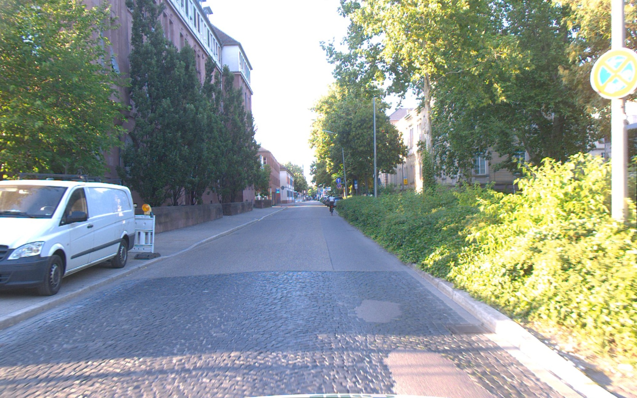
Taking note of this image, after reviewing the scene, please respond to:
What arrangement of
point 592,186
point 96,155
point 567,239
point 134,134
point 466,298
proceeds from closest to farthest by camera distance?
point 567,239, point 466,298, point 592,186, point 96,155, point 134,134

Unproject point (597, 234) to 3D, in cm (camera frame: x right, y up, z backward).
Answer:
(397, -54, -777)

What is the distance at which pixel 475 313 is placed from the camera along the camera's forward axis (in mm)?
7376

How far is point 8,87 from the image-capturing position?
1182 cm

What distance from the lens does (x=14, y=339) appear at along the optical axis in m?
7.03

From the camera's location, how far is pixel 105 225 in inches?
435

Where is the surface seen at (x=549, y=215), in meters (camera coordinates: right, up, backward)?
(3.71, -0.30, -8.79)

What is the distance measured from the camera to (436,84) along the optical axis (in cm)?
2307

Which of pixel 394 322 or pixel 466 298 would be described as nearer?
pixel 394 322

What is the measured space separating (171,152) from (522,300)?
21.9 meters

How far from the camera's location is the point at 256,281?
10.6 metres

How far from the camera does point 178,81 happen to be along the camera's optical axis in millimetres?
26373

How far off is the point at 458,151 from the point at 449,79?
2055cm

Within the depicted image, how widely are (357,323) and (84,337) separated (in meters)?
3.55

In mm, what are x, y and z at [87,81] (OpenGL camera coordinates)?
(-6188, 2863, -14046)

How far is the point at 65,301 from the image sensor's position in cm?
896

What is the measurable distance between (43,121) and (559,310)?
10.8 meters

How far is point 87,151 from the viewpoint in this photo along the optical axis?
44.5ft

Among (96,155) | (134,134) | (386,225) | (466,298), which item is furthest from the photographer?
(134,134)

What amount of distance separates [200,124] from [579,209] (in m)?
21.1

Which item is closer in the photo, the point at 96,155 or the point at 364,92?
the point at 96,155

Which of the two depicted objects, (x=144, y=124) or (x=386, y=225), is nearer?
(x=386, y=225)

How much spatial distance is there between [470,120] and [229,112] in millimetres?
21399
